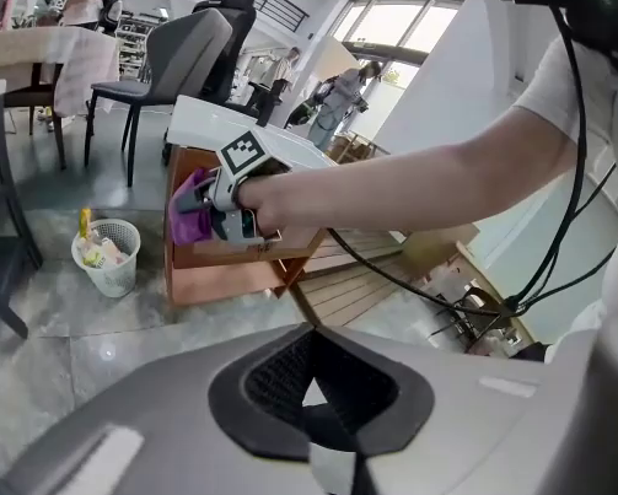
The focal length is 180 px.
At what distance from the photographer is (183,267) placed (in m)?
0.51

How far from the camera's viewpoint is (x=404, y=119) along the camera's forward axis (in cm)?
237.4

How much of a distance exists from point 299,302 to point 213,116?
42.64 inches

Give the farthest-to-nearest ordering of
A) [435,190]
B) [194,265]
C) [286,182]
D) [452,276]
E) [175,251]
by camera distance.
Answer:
[452,276]
[194,265]
[175,251]
[286,182]
[435,190]

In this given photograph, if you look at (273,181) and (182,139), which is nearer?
(273,181)

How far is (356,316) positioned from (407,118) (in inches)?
119.06

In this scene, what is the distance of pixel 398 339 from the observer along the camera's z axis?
1393mm

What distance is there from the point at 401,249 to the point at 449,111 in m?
2.20

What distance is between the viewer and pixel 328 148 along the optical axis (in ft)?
8.41

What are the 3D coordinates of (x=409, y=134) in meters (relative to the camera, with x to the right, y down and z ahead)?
(1.571, -1.747, 2.361)

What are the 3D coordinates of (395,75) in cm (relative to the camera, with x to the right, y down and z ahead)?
(172.0, -342.0, 261.2)

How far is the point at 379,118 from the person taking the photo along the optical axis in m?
2.84

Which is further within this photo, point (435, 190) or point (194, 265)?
point (194, 265)

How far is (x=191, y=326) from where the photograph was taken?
0.78m

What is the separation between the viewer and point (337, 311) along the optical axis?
1.18 meters

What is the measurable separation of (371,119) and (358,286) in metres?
3.21

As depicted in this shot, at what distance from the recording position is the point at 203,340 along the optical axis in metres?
0.76

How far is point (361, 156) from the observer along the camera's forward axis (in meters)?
2.83

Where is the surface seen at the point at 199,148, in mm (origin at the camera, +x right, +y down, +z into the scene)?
(-222, -198, 311)

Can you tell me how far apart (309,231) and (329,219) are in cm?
52.5

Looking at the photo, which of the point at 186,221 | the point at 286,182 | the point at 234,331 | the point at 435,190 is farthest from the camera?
the point at 234,331

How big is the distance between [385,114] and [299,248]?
11.236ft

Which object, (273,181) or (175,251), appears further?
(175,251)
